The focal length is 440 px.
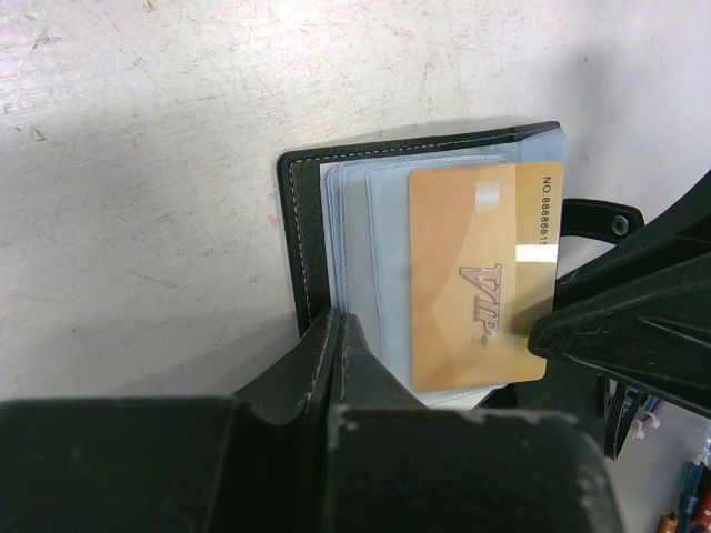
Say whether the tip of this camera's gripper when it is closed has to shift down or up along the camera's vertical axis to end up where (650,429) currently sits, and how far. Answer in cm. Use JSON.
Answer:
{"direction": "down", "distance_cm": 14.6}

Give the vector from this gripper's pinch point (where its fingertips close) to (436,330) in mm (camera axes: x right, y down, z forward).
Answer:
(35, 5, 12)

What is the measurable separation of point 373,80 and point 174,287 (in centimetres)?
9.3

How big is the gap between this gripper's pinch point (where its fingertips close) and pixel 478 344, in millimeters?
56

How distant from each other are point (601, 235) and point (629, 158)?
0.115m

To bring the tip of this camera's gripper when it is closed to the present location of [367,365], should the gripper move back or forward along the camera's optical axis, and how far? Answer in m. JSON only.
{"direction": "back", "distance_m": 0.054}

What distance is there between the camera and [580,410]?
0.309 m

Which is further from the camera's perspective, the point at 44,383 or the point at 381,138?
the point at 381,138

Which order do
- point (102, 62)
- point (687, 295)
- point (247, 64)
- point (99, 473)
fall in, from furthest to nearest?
point (687, 295)
point (247, 64)
point (102, 62)
point (99, 473)

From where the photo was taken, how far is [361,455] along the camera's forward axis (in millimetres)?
31

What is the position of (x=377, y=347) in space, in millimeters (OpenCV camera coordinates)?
(9, 27, 159)

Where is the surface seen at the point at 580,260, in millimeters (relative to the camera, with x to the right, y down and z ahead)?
(140, -7, 268)

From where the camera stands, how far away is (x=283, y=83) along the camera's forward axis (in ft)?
0.418

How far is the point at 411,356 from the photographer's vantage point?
0.535 feet

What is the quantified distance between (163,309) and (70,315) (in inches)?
0.86

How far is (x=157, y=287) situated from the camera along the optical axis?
11.6 centimetres

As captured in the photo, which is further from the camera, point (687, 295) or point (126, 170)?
point (687, 295)

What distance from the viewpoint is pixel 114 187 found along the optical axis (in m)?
0.106

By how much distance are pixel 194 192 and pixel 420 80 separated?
0.093m

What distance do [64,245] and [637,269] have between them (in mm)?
181

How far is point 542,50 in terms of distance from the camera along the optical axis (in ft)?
0.665

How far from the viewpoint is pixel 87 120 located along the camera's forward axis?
0.326 feet

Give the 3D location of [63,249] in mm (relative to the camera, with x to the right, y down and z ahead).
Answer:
(-68, -5, 101)

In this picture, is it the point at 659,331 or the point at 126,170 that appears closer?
the point at 126,170

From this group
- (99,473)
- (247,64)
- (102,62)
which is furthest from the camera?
(247,64)

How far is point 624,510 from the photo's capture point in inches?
17.29
